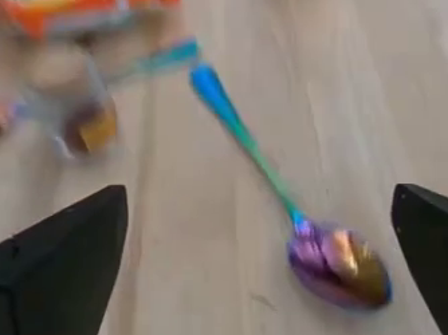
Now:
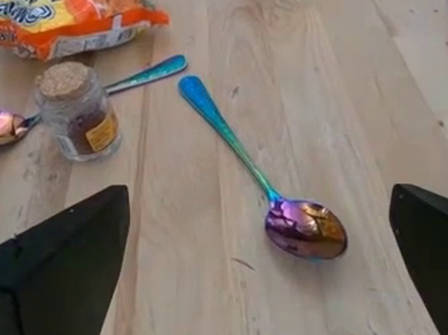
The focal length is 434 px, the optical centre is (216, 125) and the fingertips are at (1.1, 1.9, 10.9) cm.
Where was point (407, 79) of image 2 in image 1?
out of view
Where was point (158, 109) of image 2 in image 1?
[166, 104]
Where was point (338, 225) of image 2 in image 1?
[380, 267]
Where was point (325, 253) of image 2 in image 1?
[363, 301]
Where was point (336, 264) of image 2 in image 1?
[377, 317]
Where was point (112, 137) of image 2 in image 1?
[110, 136]
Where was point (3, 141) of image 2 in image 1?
out of view
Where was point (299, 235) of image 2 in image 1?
[332, 273]
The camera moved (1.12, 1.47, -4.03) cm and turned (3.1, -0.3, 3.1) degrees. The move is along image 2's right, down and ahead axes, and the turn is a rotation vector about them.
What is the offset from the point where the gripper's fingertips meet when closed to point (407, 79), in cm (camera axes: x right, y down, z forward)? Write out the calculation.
Match in image 1: out of view, so can't triangulate
Depth ≈ 30.0 cm
Right of the camera = (x − centre x) × depth / focal length = (407 − 216) × 30.0 / 434 = 13.2 cm
Down from the camera = (y − centre y) × depth / focal length = (79 − 125) × 30.0 / 434 = -3.2 cm
From the fingertips = (right, down, depth) − fingertips = (13.2, -3.2, 30.0) − (1.1, 1.9, 10.9) = (12.1, -5.1, 19.1) cm
Would the fingertips close on that exact spot? no
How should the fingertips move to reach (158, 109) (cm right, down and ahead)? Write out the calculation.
Match in image 1: (166, 104)
Lens distortion: small
With the camera's turn undone = (166, 104) rotated by (-3.1, 0.3, -3.1) degrees = (168, 130)
Shift in y = 130 − 109 = 21 px
Pixels from centre = 130 − 125 = 5 px
Depth = (focal length × move down − pixels from centre × move ahead) / shift = (434 × 1.47 − 5 × (-4.03)) / 21 = (637.98 − (-20.15)) / 21 = 658.13 / 21 = 31.3 cm
Right of the camera = (x − centre x) × depth / focal length = (158 − 216) × 31.3 / 434 = -4.2 cm
Down from the camera = (y − centre y) × depth / focal length = (109 − 125) × 31.3 / 434 = -1.2 cm
From the fingertips = (right, down, depth) − fingertips = (-4.2, -1.2, 31.3) − (1.1, 1.9, 10.9) = (-5.3, -3.1, 20.4) cm
Would the fingertips close on that exact spot? no
